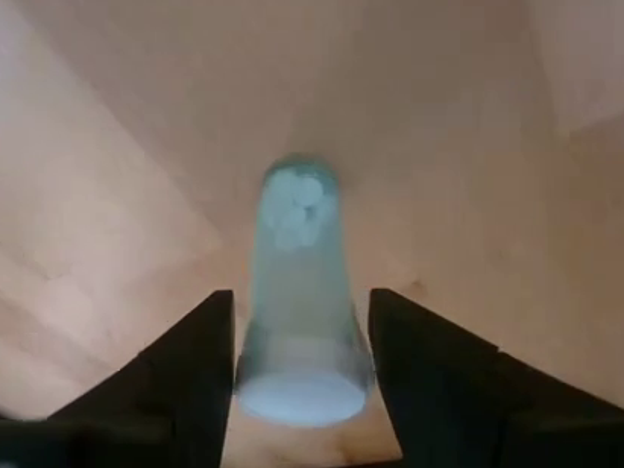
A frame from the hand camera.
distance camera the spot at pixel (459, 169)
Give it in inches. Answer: about 5.4 inches
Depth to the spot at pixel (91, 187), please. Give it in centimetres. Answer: about 14.0 centimetres
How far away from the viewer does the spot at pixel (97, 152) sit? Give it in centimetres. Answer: about 13.1 centimetres
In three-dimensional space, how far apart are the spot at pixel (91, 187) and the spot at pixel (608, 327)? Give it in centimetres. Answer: about 19.0 centimetres
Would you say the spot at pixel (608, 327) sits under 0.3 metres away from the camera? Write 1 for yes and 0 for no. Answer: 1
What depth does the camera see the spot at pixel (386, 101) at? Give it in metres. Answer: about 0.122 metres
